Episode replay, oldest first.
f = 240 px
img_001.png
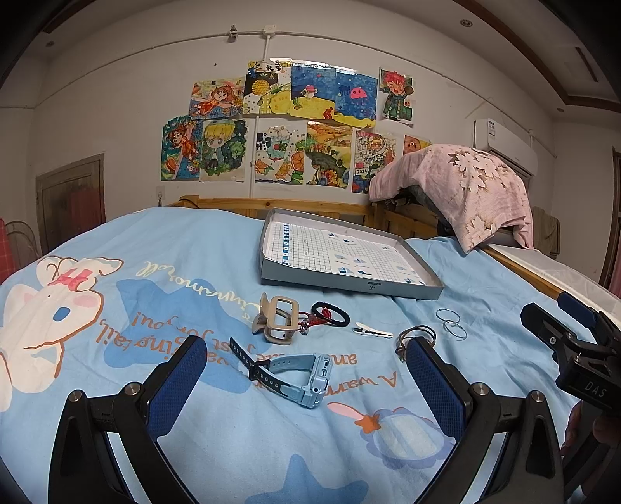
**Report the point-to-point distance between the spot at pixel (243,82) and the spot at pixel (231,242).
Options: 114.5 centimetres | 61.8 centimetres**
114.5 centimetres

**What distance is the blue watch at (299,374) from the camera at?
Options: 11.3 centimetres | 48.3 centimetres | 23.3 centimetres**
23.3 centimetres

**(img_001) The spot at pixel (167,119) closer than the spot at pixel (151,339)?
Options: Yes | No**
No

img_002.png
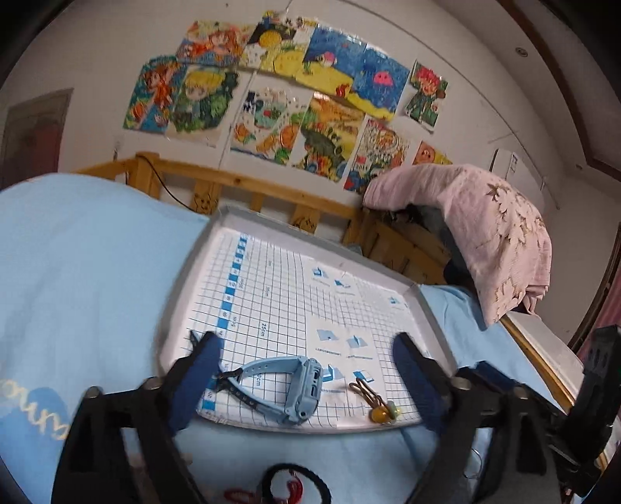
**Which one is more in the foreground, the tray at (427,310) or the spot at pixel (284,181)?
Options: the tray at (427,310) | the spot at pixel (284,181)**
the tray at (427,310)

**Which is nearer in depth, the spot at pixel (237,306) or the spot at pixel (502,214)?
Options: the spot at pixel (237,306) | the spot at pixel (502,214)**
the spot at pixel (237,306)

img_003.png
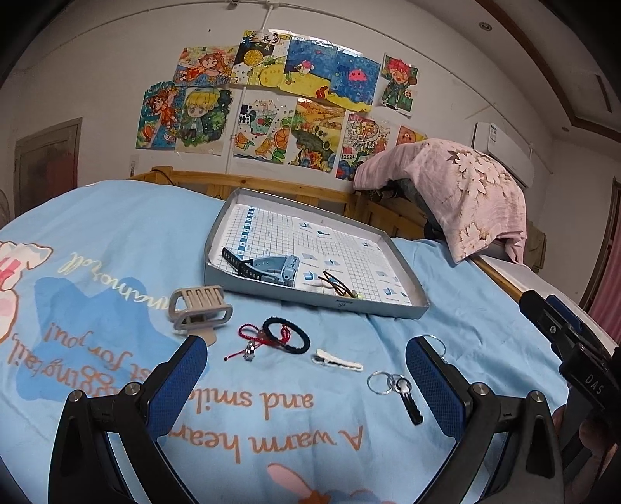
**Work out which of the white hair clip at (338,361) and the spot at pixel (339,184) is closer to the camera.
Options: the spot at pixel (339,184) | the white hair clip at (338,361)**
the white hair clip at (338,361)

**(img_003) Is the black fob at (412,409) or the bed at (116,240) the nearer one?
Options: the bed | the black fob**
the black fob

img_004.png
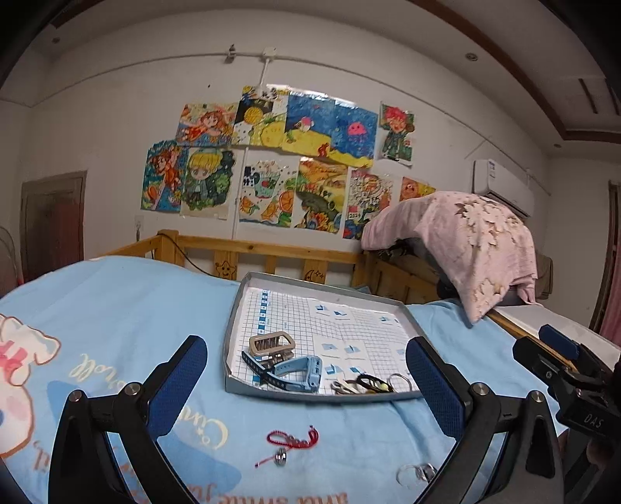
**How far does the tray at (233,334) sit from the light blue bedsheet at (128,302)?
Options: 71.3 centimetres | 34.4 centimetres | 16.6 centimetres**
16.6 centimetres

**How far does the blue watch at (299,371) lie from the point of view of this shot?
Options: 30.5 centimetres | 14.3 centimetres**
30.5 centimetres

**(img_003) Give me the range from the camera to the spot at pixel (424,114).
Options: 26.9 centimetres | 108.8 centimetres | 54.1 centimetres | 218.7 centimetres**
108.8 centimetres

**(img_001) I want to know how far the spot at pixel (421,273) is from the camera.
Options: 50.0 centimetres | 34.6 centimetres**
50.0 centimetres

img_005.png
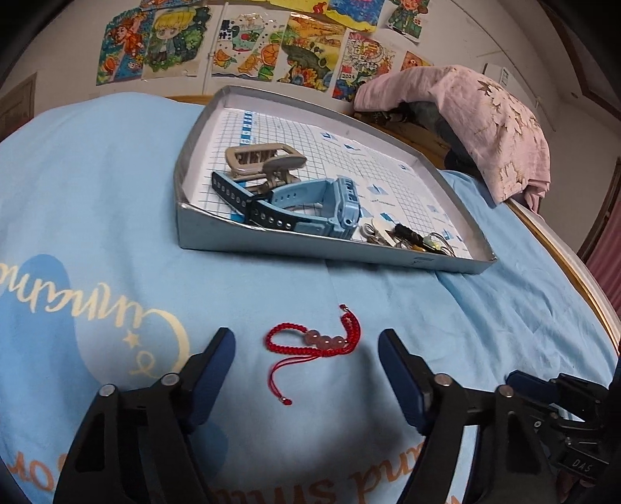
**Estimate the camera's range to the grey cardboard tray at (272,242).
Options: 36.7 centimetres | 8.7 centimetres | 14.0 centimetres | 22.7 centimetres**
14.0 centimetres

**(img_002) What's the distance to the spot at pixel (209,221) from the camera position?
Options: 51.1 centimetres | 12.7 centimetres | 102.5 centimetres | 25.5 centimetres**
25.5 centimetres

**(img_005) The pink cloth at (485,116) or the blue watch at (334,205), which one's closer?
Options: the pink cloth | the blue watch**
the blue watch

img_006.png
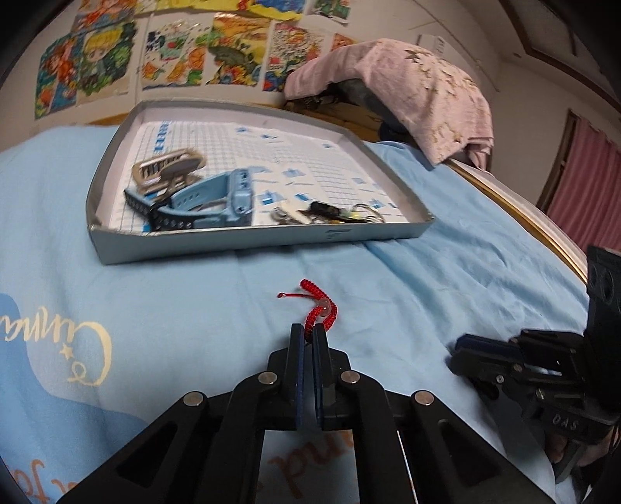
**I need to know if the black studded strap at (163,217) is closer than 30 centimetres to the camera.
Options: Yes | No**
Yes

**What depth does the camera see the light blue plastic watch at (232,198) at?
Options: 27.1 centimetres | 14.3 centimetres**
14.3 centimetres

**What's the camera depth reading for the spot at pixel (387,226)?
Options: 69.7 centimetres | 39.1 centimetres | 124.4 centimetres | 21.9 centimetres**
21.9 centimetres

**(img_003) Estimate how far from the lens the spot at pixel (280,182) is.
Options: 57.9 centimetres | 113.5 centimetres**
113.5 centimetres

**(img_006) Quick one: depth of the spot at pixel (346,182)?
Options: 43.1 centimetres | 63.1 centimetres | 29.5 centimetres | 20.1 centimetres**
29.5 centimetres

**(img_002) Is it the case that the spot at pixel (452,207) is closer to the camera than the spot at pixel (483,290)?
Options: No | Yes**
No

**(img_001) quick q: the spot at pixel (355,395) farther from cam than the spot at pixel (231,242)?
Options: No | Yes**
No

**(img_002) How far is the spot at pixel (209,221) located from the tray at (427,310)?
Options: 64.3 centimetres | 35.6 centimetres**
35.6 centimetres

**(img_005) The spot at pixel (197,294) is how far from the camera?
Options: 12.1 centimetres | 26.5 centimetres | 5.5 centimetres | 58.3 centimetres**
12.1 centimetres

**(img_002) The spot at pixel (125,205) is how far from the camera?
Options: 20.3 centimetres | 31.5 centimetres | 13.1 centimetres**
20.3 centimetres

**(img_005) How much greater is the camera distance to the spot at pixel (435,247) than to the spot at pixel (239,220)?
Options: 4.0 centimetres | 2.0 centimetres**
4.0 centimetres

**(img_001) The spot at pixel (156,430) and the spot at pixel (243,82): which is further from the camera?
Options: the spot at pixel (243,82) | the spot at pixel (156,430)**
the spot at pixel (243,82)

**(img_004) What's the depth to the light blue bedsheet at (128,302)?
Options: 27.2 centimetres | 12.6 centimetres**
27.2 centimetres

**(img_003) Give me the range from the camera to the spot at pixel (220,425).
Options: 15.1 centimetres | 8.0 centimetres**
15.1 centimetres

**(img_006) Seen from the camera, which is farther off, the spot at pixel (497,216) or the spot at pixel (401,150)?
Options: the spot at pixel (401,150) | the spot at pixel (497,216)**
the spot at pixel (401,150)

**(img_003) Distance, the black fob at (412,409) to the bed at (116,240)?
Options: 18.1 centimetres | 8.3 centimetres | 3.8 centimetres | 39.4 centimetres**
39.4 centimetres

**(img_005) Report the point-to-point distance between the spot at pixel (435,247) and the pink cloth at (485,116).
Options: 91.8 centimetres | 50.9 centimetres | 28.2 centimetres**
50.9 centimetres

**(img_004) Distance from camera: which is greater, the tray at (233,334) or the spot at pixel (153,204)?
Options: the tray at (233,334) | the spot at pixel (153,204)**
the spot at pixel (153,204)

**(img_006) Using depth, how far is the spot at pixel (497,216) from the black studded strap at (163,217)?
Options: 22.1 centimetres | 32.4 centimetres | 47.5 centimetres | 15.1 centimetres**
47.5 centimetres

